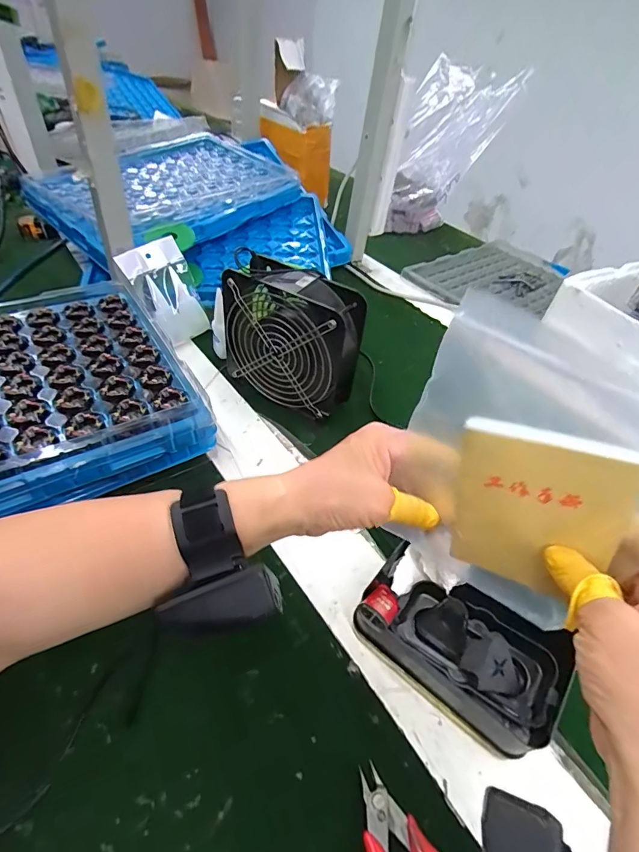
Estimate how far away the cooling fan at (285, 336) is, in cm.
49.0
